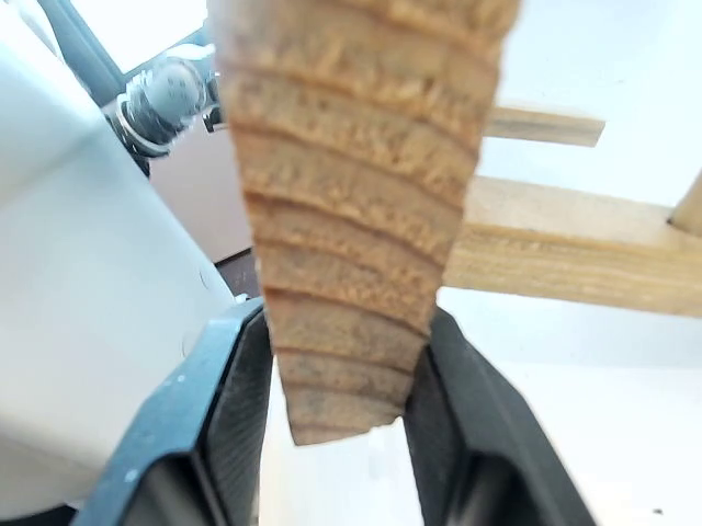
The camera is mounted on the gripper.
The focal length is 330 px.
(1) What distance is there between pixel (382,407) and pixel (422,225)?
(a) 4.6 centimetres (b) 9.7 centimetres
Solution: (a)
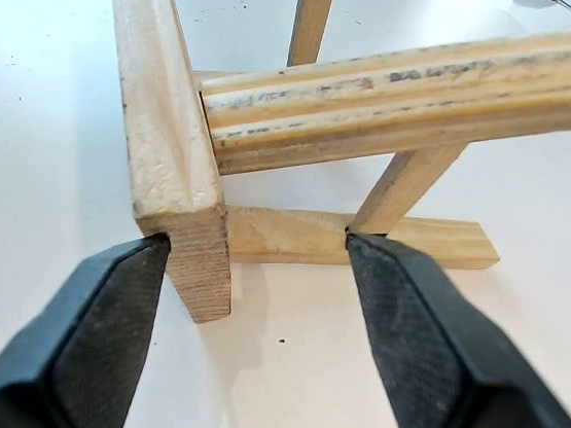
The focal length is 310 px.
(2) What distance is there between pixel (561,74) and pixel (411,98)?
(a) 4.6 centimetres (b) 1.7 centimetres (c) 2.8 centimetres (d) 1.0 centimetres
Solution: (a)
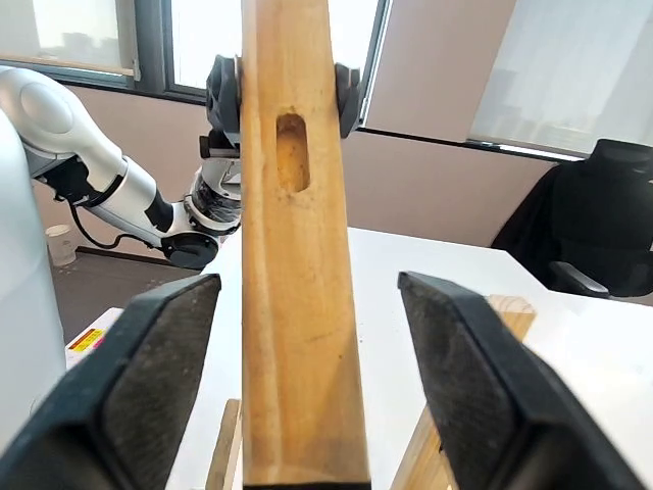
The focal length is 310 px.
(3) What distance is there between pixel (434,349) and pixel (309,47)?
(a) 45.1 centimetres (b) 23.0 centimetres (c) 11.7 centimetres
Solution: (c)
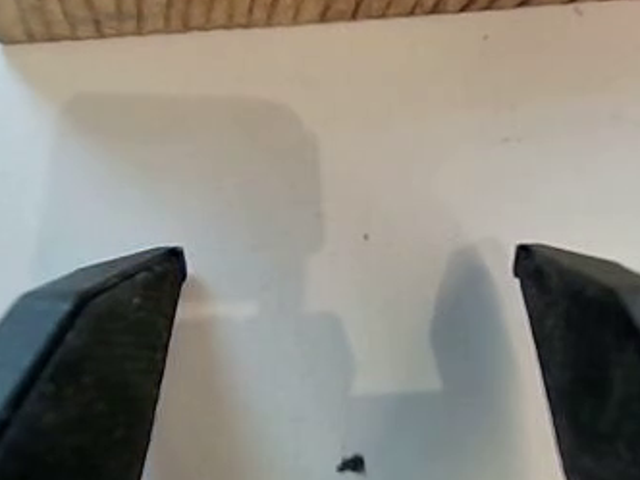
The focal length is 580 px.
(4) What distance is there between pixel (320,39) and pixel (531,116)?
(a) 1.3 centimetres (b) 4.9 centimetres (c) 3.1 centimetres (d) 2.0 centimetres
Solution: (b)
